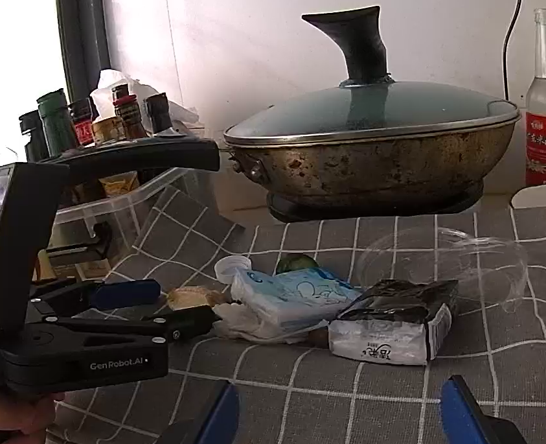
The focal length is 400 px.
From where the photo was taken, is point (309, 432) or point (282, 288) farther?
point (282, 288)

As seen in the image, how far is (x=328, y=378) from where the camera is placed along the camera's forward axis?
0.180m

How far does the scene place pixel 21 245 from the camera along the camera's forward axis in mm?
153

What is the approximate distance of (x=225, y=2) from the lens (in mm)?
563

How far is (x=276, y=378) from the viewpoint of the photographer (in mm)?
189

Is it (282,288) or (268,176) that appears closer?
(282,288)

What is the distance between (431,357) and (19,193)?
0.662 ft

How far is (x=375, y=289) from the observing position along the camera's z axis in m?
0.225

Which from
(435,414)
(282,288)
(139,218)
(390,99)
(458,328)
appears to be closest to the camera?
(435,414)

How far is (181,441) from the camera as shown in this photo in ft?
0.253

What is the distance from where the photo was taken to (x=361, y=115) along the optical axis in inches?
12.06

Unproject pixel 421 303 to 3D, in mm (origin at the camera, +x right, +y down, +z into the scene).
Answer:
(74, 40, 184)

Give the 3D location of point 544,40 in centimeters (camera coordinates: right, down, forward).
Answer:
(33.5, -25.5, 39.1)

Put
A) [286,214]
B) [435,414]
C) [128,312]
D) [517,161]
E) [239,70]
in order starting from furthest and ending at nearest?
[239,70] > [517,161] > [286,214] > [128,312] > [435,414]

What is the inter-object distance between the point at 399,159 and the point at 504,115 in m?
0.111

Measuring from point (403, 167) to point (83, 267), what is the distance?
1.120ft

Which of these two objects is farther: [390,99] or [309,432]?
[390,99]

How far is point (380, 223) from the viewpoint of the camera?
320 mm

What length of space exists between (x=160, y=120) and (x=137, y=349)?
1.231 ft

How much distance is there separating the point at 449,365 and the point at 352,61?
1.024ft

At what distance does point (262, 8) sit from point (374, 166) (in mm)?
402

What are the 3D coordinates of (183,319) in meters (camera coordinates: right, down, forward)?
(-0.053, 0.055, 0.224)

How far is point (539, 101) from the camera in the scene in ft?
1.363
